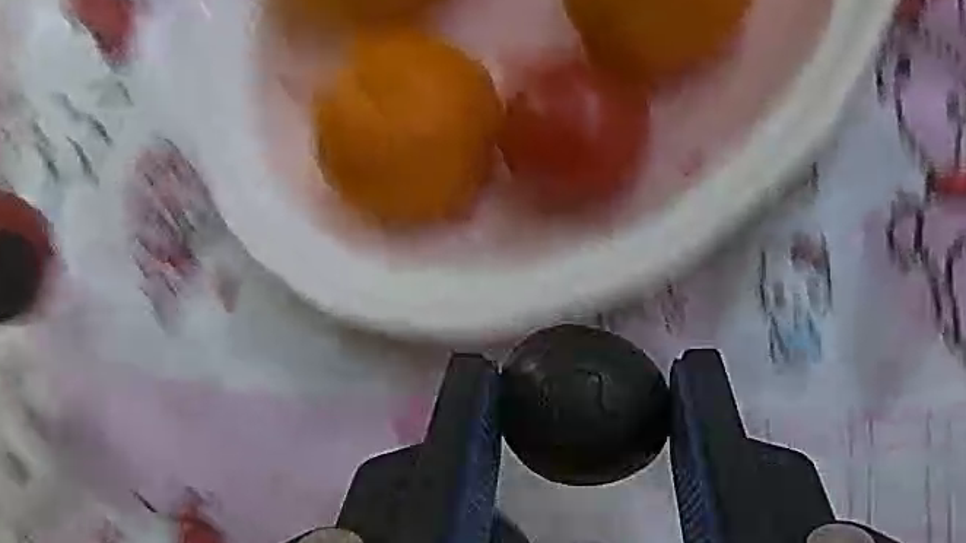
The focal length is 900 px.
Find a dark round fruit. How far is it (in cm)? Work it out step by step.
Location: (588, 402)
Edges: (585, 327), (585, 486)
Apparent size = 486 - 327 = 159 px
True size ~ 2.2 cm
Distance from the camera = focal length * true size / apparent size = 900 * 2.2 / 159 = 12.5 cm
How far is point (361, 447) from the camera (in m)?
0.202
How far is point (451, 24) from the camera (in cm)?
23.9
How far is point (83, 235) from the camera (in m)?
0.256
